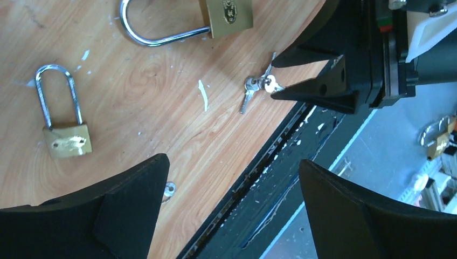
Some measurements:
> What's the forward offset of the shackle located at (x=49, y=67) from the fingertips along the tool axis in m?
roughly 0.062 m
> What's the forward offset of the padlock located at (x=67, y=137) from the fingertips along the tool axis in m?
roughly 0.031 m
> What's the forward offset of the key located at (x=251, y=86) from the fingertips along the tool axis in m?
roughly 0.126 m
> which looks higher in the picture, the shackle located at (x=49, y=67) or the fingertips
the shackle located at (x=49, y=67)
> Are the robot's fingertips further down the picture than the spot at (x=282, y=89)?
yes
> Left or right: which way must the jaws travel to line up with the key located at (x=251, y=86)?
right
